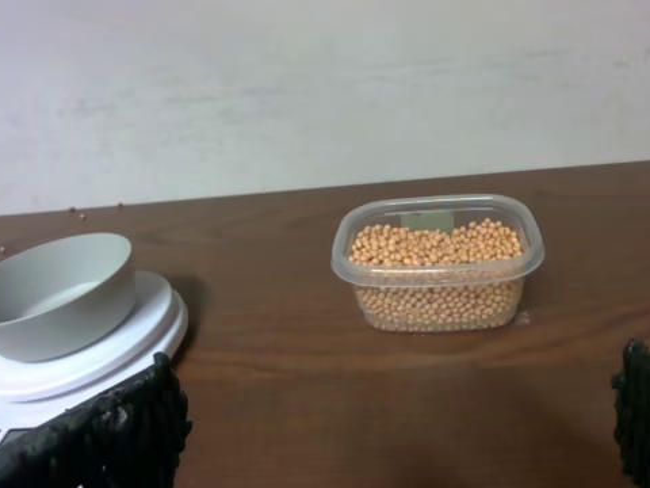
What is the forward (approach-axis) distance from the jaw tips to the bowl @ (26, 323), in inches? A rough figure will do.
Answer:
Close to 6 in.
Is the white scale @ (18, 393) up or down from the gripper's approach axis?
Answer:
The gripper should go down.
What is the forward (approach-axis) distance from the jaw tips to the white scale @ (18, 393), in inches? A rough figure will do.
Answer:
Close to 6 in.
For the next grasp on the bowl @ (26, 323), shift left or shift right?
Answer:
Left, as far as I can tell.
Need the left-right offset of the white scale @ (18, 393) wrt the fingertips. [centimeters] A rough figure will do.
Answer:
Maybe 25 cm to the left.
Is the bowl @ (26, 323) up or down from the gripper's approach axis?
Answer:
Move the gripper down.
